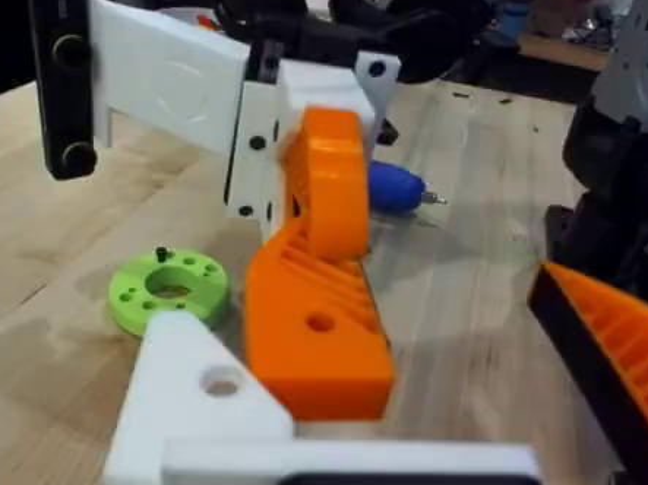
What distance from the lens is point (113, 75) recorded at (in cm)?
28.7

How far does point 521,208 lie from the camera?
1.958 ft

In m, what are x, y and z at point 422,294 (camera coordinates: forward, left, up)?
(0.452, -0.082, -0.044)

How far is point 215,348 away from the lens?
0.463 feet

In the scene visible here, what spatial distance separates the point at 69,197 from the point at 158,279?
0.574 ft

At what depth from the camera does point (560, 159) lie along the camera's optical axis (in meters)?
0.714

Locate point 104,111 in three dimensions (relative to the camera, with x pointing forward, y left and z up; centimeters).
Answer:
(30.2, 12.7, 7.6)

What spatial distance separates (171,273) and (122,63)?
0.175 metres

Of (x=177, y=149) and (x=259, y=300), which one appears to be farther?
(x=177, y=149)

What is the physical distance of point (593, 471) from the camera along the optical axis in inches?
13.06

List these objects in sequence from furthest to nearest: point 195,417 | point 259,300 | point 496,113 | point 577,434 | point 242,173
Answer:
point 496,113, point 577,434, point 242,173, point 259,300, point 195,417

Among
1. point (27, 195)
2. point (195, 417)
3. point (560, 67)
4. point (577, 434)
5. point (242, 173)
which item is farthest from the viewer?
point (560, 67)

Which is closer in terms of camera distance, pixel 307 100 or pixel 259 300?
pixel 259 300

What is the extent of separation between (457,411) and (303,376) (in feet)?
0.827

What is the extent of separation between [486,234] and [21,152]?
1.657ft

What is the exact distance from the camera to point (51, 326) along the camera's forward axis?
36.8 cm

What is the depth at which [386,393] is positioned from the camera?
0.140 meters

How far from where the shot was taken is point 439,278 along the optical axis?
473mm

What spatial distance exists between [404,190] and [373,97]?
0.287m

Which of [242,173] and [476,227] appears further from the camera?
[476,227]

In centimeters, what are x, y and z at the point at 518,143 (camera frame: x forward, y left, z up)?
(74.5, -26.3, 13.4)

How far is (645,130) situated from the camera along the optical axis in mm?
404

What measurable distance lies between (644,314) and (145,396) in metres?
0.155
